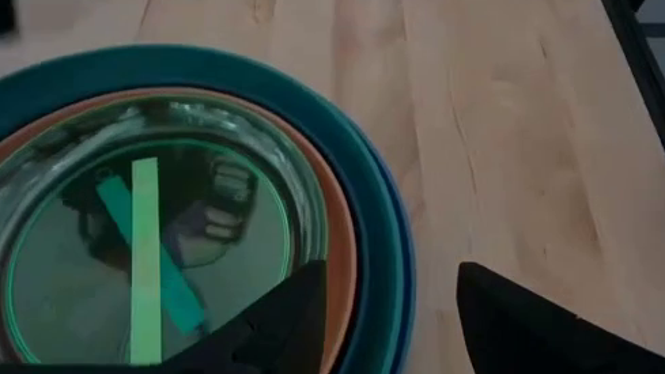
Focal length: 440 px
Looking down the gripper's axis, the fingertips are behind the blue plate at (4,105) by 0.127 metres.
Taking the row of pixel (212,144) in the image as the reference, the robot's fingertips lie below it.
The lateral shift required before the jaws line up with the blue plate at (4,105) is 0.189 metres left.
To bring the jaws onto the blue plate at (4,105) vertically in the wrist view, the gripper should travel 0.030 metres up.
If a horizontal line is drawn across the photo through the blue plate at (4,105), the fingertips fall below it.
